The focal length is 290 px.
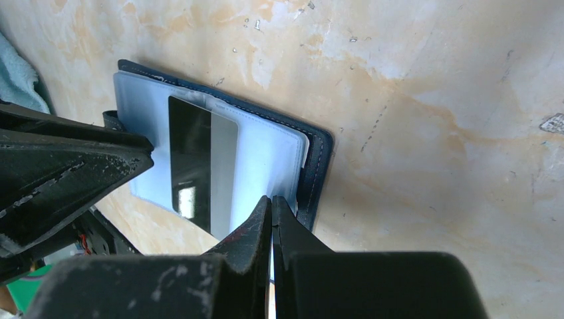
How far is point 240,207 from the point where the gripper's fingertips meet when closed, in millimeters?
29

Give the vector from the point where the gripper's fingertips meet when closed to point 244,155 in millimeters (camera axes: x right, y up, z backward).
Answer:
(-16, 23, -4)

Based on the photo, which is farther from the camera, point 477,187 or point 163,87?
point 163,87

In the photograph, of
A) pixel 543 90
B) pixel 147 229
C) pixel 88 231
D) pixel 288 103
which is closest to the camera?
pixel 543 90

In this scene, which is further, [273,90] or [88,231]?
[88,231]

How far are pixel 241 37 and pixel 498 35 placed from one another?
10.2 cm

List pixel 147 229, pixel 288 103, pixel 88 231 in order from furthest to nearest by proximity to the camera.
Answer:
pixel 88 231 > pixel 147 229 > pixel 288 103

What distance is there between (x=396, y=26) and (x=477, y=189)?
0.206ft

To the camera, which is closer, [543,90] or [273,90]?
[543,90]

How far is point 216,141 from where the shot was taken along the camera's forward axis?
16.0 cm

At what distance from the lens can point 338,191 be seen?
13.4cm

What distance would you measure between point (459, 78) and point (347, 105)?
40mm

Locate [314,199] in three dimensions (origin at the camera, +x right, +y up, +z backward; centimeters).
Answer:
(1.6, -1.9, -14.1)

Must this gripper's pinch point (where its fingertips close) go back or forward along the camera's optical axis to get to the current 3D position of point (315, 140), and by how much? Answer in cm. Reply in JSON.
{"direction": "back", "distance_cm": 2.0}

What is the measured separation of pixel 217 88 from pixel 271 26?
49 millimetres

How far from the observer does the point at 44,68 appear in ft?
0.997

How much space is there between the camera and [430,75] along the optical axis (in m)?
0.096

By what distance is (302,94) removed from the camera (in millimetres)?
128

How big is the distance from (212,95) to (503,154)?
13.2 centimetres

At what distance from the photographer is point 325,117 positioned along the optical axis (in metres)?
0.125

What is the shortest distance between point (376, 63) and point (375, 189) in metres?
0.051

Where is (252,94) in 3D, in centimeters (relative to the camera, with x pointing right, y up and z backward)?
(-1.5, 3.4, -14.5)

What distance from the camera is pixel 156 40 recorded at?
0.176 meters

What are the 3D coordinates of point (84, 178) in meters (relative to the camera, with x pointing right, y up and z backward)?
(-0.116, -0.010, -0.167)

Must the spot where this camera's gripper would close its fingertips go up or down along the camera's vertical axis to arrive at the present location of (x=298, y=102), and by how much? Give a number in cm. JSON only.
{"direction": "up", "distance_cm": 4.7}

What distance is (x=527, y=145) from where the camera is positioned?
3.43 inches

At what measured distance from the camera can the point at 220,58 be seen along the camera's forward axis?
150mm
